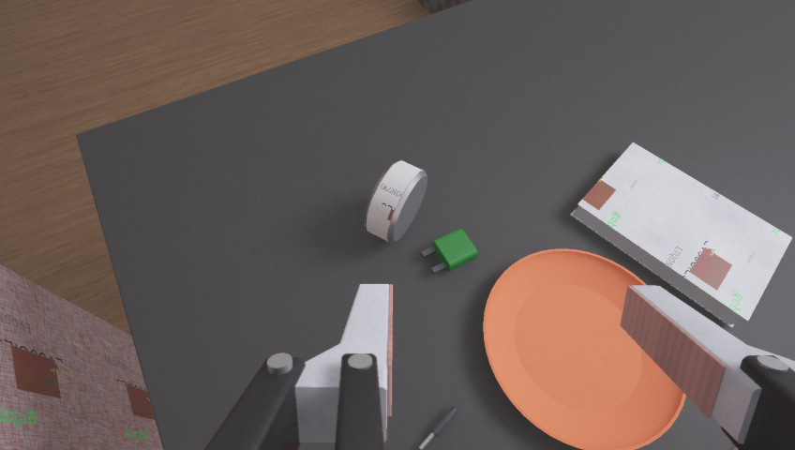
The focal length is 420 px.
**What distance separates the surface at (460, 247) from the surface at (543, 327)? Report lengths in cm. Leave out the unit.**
11.6

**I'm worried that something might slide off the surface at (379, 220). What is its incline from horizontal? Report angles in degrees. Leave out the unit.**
67

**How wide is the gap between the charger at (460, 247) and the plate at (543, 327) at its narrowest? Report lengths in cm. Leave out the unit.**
3.4

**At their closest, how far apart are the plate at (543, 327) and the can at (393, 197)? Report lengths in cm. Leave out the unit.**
11.2

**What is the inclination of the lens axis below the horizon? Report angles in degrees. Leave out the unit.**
59

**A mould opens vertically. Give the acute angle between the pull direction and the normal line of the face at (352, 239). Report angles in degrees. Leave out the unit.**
0

